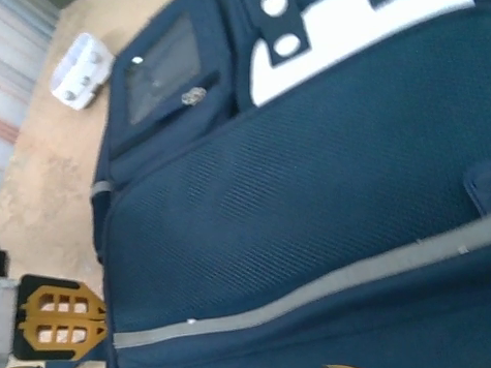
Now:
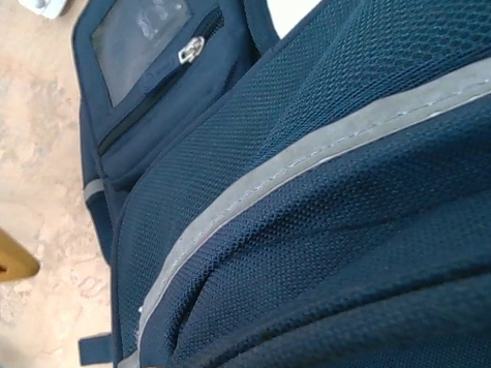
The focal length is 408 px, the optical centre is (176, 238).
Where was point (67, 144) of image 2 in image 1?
[72, 212]
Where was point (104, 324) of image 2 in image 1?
out of view
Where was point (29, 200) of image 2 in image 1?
[27, 259]
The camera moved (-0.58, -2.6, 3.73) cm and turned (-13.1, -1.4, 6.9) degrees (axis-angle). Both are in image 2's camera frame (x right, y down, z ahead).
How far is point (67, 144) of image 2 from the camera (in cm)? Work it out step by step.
In image 1: (72, 212)
Lens distortion: small
Corrected for the turn = (72, 212) rotated by (13.1, 1.4, -6.9) degrees = (71, 129)
Parallax in y = 129 - 144 = -15 px
Pixels from centre = 129 - 238 = -109 px
Depth = (focal length * move down - pixels from centre * move ahead) / parallax = (408 * (-2.6) - (-109) * 3.73) / (-15) = (-1060.8 - (-406.57)) / (-15) = -654.23 / (-15) = 43.6 cm
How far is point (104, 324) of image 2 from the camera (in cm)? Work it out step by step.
In image 1: out of view, so can't triangulate
Depth ≈ 37.0 cm
